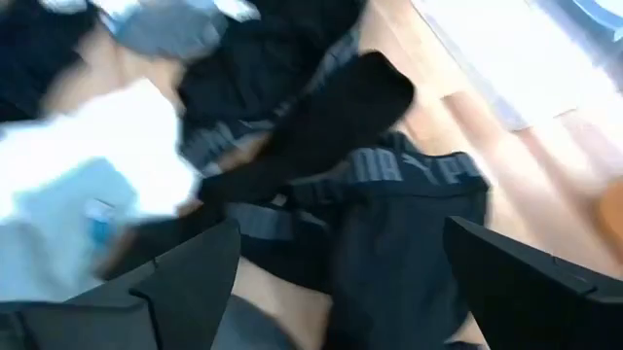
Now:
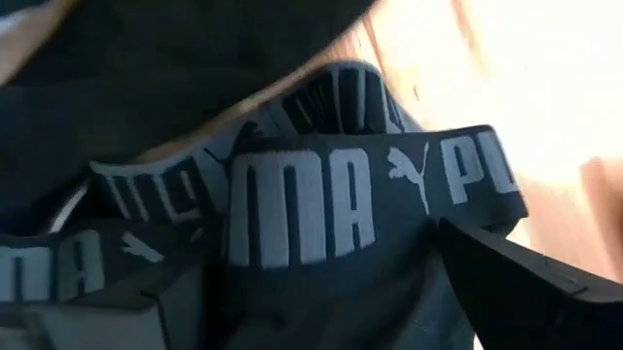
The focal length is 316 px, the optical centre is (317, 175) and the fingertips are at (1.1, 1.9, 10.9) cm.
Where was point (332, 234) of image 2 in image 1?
[381, 174]
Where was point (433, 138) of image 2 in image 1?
[432, 157]
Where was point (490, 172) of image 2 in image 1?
[465, 170]
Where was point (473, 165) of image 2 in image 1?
[456, 168]
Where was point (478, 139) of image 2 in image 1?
[458, 158]
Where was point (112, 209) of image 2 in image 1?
[297, 204]
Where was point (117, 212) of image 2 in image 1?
[299, 203]
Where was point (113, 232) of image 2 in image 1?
[297, 212]
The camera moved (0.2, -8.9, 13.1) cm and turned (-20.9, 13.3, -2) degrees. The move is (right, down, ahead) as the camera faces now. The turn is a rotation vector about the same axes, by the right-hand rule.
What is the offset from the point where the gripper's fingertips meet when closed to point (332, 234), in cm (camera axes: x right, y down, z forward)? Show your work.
Match in image 1: (381, 174)
Lens distortion: small
With the camera's turn undone = (381, 174) rotated by (20.9, -13.3, 2) degrees = (310, 55)
Disparity in y = 55 - 234 = -179 px
Pixels from centre = 55 - 175 = -120 px
Depth = (focal length * move down - pixels from centre * move ahead) / disparity = (316 * (-8.9) - (-120) * 13.1) / (-179) = (-2812.4 - (-1572)) / (-179) = -1240.4 / (-179) = 6.9 cm
Right of the camera = (x - centre x) * depth / focal length = (332 - 317) * 6.9 / 316 = 0.3 cm
Down from the camera = (y - centre y) * depth / focal length = (234 - 175) * 6.9 / 316 = 1.3 cm
Offset = (right, down, depth) - fingertips = (0.3, 1.3, 6.9) - (1.1, 1.9, 10.9) = (-0.8, -0.6, -4.0) cm
Between the fingers? no
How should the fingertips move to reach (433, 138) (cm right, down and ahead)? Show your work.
Match in image 1: (432, 157)
Lens distortion: small
With the camera's turn undone = (432, 157) rotated by (20.9, -13.3, 2) degrees = (362, 41)
Disparity in y = 41 - 138 = -97 px
Pixels from centre = 41 - 175 = -134 px
Depth = (focal length * move down - pixels from centre * move ahead) / disparity = (316 * (-8.9) - (-134) * 13.1) / (-97) = (-2812.4 - (-1755.4)) / (-97) = -1057 / (-97) = 10.9 cm
Right of the camera = (x - centre x) * depth / focal length = (433 - 317) * 10.9 / 316 = 4.0 cm
Down from the camera = (y - centre y) * depth / focal length = (138 - 175) * 10.9 / 316 = -1.3 cm
Offset = (right, down, depth) - fingertips = (4.0, -1.3, 10.9) - (1.1, 1.9, 10.9) = (2.9, -3.2, 0.0) cm
Between the fingers? no
